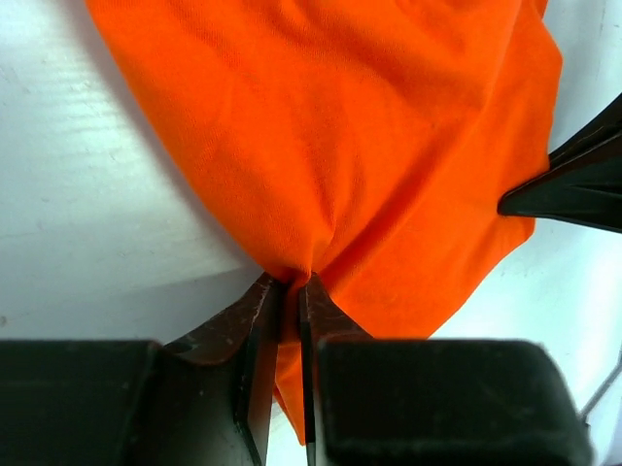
**What's the camera depth reading for the point at (327, 21), in inches?**
5.1 inches

**Is the point at (470, 39) further back in the scene than the point at (277, 106)? Answer yes or no.**
yes

**Give me the range from the camera to the point at (390, 244). Answer in inches.**
6.8 inches

**What's the range from the camera to the point at (269, 116), in inches?**
5.1 inches

**Estimate the camera's range to the point at (195, 212). Answer in inches.**
5.0 inches

